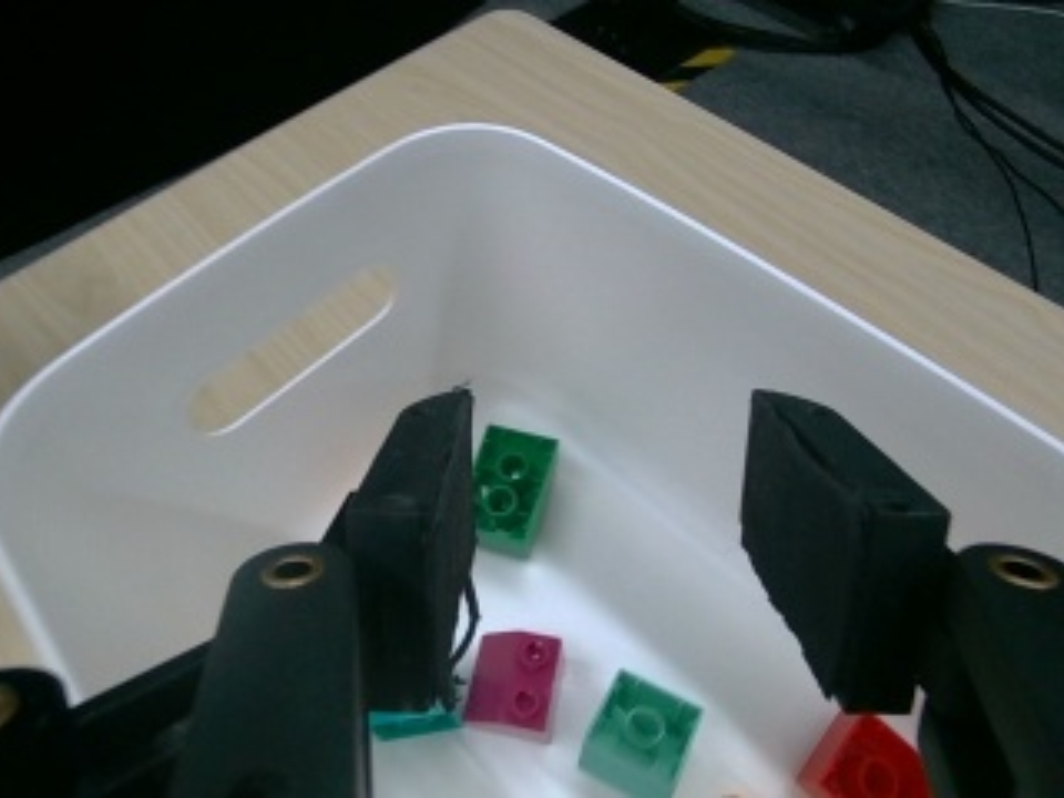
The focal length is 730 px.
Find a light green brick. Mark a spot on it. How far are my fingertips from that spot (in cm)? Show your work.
Where the fingertips would meet: pixel (604, 440), depth ≈ 11.2 cm
Light green brick: pixel (643, 729), depth ≈ 24.7 cm
Forward = object depth - fingertip depth = 24.7 - 11.2 = 13.5 cm
Right of the fingertips ≈ 2.4 cm
Down from the fingertips ≈ 10.7 cm
Distance = √(forward² + right² + down²) = √(13.5² + 2.4² + 10.7²) = 17.4 cm
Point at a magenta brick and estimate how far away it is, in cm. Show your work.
Location: (517, 679)
Edge pixels: (506, 728), (522, 633)
Size in the image = √((522 - 506)² + (728 - 633)²) = 96 px
True size ≈ 3.1 cm
Distance = focal length × true size / size in the image = 730 × 3.1 / 96 = 23.6 cm
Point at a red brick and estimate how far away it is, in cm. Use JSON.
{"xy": [862, 756], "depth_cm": 23.7}
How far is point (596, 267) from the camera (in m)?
0.243
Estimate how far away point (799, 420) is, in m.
0.089
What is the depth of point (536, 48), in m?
0.505
